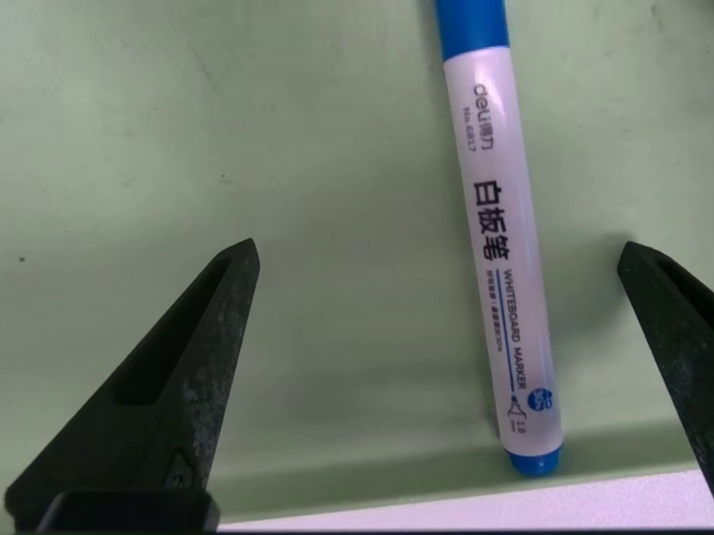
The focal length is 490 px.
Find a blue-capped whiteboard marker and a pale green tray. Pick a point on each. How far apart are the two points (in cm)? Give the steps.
Blue-capped whiteboard marker: at (474, 36), depth ≈ 10.5 cm
Pale green tray: at (150, 130), depth ≈ 12.9 cm
Gap in the image plane ≈ 8.4 cm
Depth gap = 12.9 - 10.5 = 2.4 cm
Total distance = √(gap in the image plane² + depth gap²) = √(8.4² + 2.4²) = 8.7 cm
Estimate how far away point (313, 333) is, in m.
0.139
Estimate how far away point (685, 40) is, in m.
0.115
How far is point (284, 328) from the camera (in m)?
0.140
